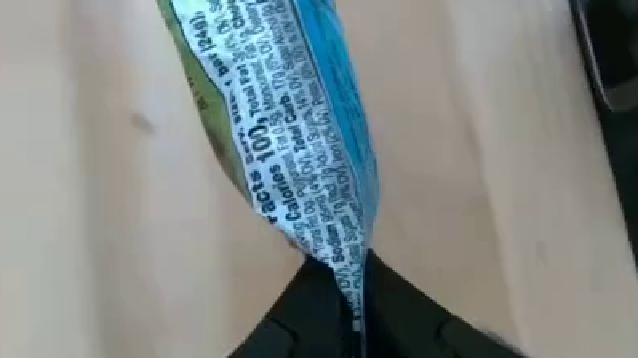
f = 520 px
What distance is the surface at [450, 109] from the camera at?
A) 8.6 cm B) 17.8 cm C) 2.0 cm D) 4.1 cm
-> B) 17.8 cm
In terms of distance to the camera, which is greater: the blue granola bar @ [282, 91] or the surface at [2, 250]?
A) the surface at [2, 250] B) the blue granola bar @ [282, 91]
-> A) the surface at [2, 250]
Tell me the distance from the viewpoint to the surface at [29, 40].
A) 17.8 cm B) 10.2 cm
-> A) 17.8 cm
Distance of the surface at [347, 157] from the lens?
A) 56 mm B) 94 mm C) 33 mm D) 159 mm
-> B) 94 mm
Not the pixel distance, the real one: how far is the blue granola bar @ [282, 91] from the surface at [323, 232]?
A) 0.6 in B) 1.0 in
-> B) 1.0 in
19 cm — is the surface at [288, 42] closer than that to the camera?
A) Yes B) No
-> A) Yes
